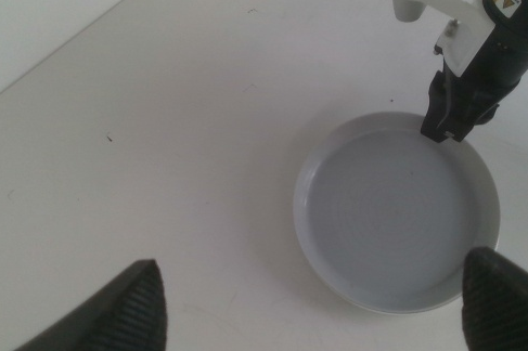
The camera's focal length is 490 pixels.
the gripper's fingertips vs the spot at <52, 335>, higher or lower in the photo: Higher
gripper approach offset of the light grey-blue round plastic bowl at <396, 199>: 32.2 centimeters
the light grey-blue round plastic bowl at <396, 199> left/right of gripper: Right
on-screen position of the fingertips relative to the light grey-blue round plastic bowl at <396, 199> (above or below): Below
